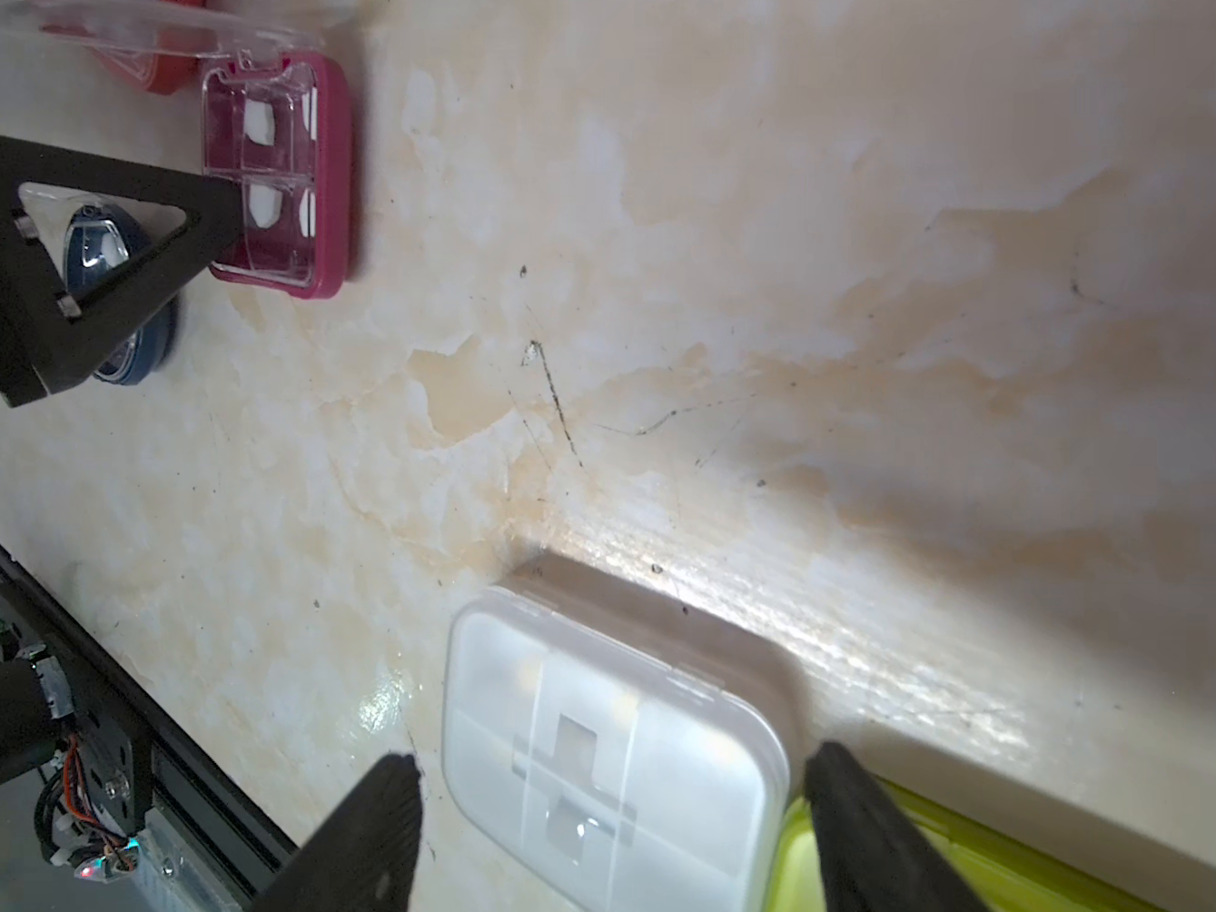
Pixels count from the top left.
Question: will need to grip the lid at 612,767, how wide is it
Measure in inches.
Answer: 3.8 inches

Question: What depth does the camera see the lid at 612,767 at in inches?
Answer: 6.1 inches

